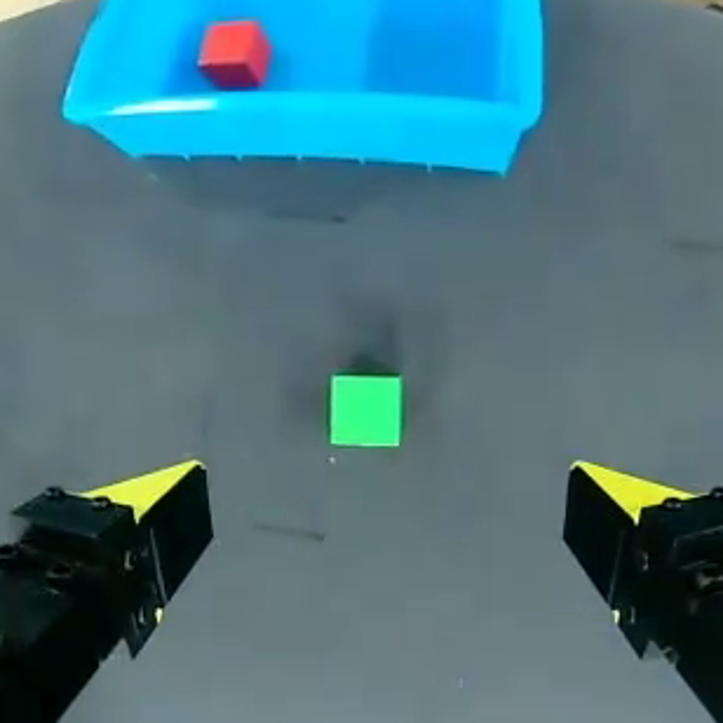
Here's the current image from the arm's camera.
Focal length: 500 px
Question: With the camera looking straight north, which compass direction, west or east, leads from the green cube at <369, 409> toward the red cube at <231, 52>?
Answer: west

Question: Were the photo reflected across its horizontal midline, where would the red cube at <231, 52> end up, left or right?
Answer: left

